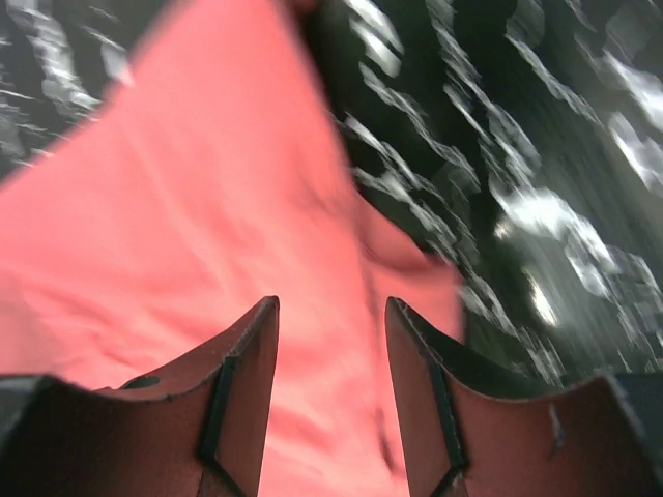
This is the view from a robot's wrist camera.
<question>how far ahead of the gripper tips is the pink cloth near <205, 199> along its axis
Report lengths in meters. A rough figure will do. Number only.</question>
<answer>0.10</answer>
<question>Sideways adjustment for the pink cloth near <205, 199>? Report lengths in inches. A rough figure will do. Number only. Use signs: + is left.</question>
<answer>+3</answer>
